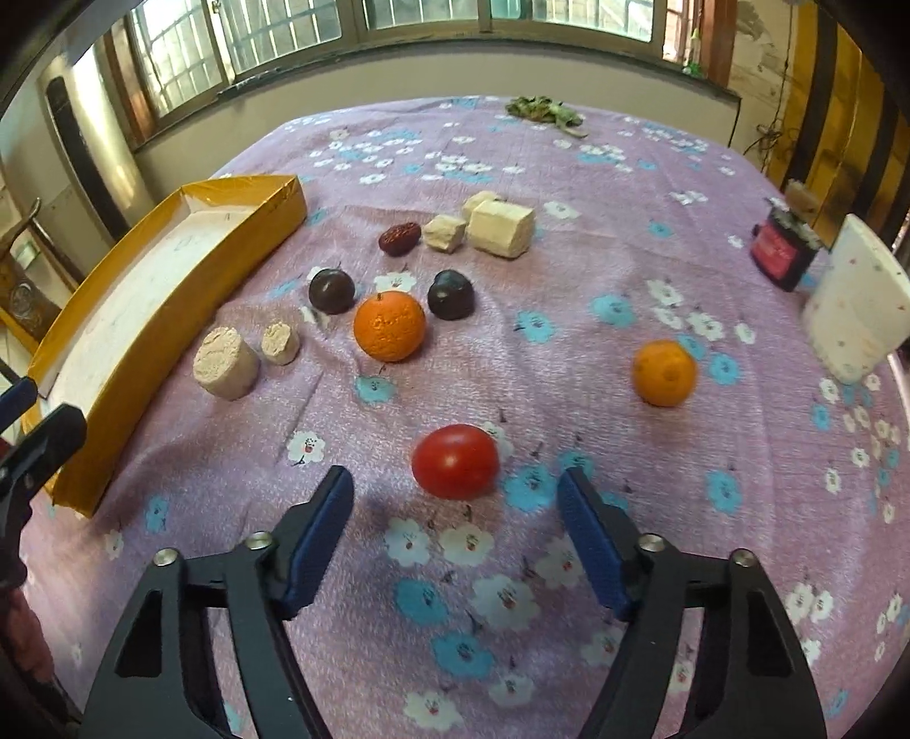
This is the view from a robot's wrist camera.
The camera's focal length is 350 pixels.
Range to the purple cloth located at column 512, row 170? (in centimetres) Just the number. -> 28.3
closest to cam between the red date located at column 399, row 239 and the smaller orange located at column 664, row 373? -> smaller orange
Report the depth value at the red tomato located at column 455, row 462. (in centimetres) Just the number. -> 11.8
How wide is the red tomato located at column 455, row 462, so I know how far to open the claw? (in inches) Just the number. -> 1.3
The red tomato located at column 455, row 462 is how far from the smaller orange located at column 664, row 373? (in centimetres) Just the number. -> 9.9
